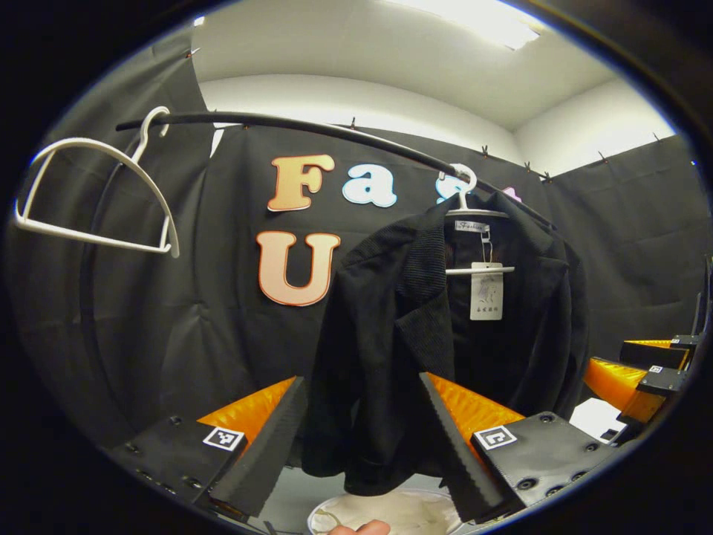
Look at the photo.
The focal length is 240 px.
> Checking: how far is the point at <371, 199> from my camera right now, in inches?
37.5
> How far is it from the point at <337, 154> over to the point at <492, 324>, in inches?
39.2
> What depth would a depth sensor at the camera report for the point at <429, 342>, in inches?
10.4
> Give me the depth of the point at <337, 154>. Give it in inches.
38.0
